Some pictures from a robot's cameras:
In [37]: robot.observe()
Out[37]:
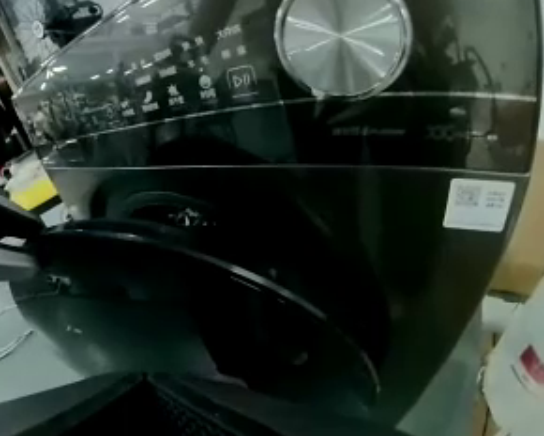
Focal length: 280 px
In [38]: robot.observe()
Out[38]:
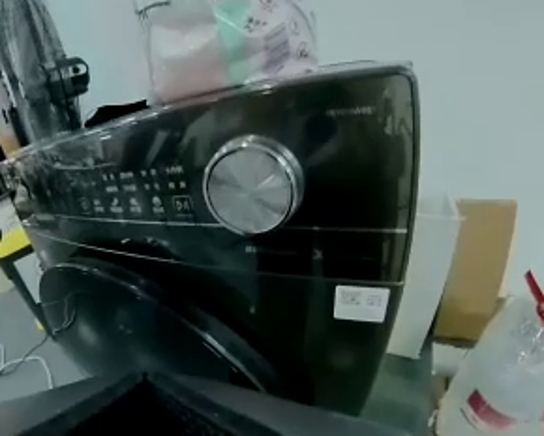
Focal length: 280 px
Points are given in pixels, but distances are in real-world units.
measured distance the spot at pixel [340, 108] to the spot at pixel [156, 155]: 138 millimeters
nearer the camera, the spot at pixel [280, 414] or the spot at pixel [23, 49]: the spot at pixel [280, 414]
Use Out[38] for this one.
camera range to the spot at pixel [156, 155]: 212 millimeters
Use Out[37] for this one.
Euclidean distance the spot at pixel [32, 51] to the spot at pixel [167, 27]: 2522 millimeters
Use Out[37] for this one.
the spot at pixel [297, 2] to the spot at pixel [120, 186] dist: 255 millimeters
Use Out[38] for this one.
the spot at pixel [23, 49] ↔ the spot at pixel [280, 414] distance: 2531 millimeters
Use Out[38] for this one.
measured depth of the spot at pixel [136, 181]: 228 millimeters
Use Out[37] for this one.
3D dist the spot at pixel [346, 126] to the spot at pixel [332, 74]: 37 millimeters
